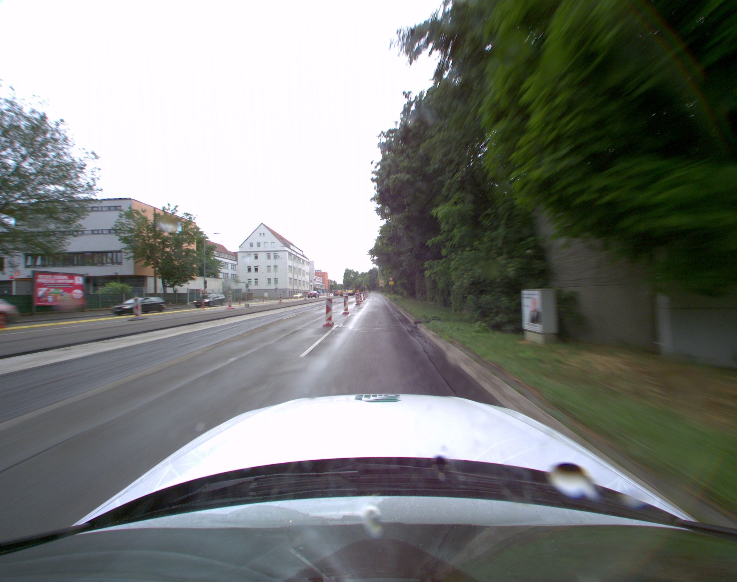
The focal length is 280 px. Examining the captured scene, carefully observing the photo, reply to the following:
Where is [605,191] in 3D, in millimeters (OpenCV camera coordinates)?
(3378, -1399, 4015)

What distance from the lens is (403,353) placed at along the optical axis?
6.78 metres

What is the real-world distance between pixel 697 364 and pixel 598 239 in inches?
113

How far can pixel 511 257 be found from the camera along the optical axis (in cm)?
912

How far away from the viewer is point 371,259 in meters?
34.8

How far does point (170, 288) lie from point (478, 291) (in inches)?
1926

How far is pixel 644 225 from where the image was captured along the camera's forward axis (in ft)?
11.4

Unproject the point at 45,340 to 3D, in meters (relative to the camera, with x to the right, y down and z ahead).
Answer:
(-10.56, 1.63, 8.87)

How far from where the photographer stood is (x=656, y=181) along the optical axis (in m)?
3.25

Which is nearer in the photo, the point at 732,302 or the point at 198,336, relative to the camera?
the point at 732,302

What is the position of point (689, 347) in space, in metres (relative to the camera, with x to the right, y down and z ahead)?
(6.26, 1.13, 5.47)

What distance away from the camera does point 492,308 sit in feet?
28.5

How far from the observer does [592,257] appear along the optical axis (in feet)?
22.9

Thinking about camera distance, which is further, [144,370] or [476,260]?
[476,260]

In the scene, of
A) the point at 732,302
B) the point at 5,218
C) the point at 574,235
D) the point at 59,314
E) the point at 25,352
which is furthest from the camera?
the point at 59,314

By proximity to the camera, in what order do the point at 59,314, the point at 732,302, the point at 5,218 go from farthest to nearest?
the point at 59,314, the point at 5,218, the point at 732,302

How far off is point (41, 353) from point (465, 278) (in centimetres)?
1254

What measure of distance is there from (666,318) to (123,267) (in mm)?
50320

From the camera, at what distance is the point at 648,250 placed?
4990 mm

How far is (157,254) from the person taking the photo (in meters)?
35.6

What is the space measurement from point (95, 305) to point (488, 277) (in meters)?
35.2

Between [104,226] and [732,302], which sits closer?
[732,302]

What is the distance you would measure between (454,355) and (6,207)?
31.6 meters
